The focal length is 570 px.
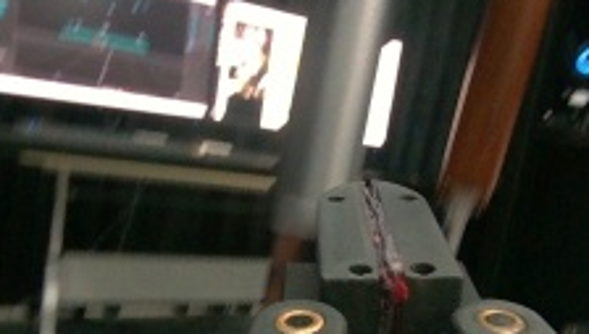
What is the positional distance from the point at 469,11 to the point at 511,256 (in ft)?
4.653

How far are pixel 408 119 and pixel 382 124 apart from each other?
25.11 inches

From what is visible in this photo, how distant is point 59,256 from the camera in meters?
1.606

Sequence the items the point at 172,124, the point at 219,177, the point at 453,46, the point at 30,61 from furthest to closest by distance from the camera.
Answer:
the point at 453,46, the point at 172,124, the point at 30,61, the point at 219,177

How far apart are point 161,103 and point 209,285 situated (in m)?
0.582

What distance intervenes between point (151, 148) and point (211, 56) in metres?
0.663

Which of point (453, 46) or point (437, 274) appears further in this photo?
point (453, 46)

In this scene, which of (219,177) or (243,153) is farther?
(243,153)

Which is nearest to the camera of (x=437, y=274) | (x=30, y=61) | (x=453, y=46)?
(x=437, y=274)

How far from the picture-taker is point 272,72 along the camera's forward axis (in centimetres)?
178.0

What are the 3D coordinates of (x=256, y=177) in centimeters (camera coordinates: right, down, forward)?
(-8.0, 2.4, 121.6)

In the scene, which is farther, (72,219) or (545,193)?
(72,219)

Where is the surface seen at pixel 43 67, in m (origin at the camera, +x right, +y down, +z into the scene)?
(-0.648, -0.256, 1.518)

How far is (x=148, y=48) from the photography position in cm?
162.7

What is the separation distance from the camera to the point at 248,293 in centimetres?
185.3

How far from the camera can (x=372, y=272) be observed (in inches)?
3.22

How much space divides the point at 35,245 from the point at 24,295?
184mm

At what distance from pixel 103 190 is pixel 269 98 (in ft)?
2.105

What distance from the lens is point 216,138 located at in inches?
69.44

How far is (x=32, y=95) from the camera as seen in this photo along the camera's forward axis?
4.986ft

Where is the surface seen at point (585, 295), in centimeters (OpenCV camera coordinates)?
(73.9, 32.7, 140.2)

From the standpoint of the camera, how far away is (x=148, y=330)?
6.975 ft

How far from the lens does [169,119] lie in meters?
1.695
